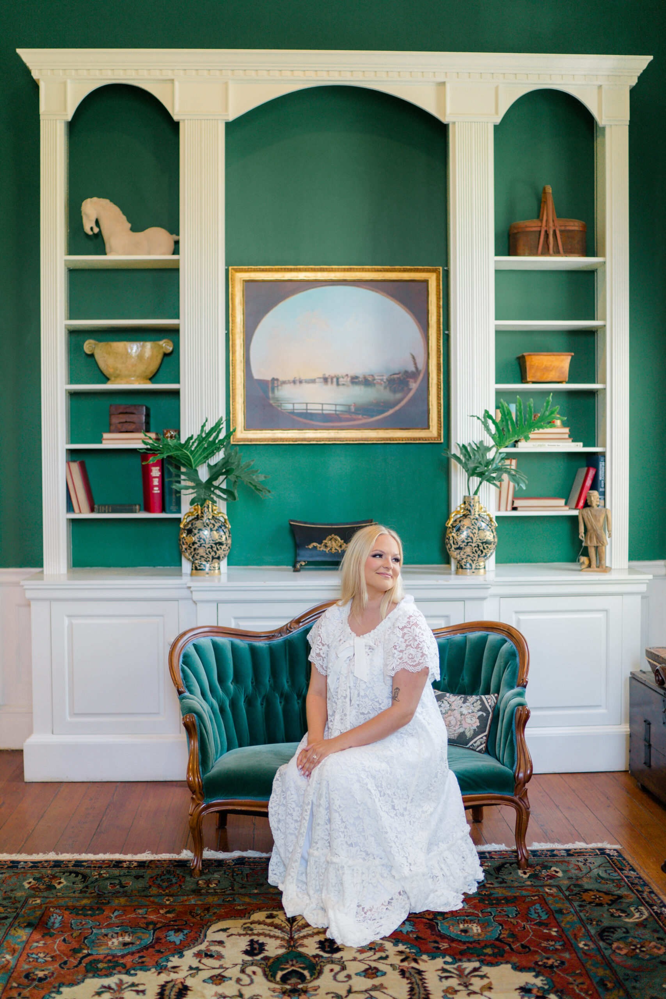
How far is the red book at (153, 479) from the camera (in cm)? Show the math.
Opposite edges: (150, 454), (152, 512)
Real size: about 30.7 cm
Apparent size = sqrt((152 - 150)^2 + (512 - 454)^2) = 58 px
Focal length: about 770 px
Depth = focal length * real size / apparent size = 770 * 30.7 / 58 = 407.6 cm
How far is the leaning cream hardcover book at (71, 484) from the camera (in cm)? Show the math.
Opposite edges: (66, 462), (77, 513)
Real size: about 27.7 cm
Apparent size = sqrt((77 - 66)^2 + (513 - 462)^2) = 52 px
Depth = focal length * real size / apparent size = 770 * 27.7 / 52 = 410.2 cm
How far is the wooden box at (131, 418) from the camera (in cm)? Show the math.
Opposite edges: (109, 418), (150, 418)
Real size: about 21.5 cm
Apparent size = 150 - 109 = 41 px
Depth = focal length * real size / apparent size = 770 * 21.5 / 41 = 403.8 cm
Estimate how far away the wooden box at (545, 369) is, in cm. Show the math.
Opposite edges: (517, 357), (572, 356)
Real size: about 29.5 cm
Apparent size = sqrt((572 - 517)^2 + (357 - 356)^2) = 55 px
Depth = focal length * real size / apparent size = 770 * 29.5 / 55 = 413.0 cm
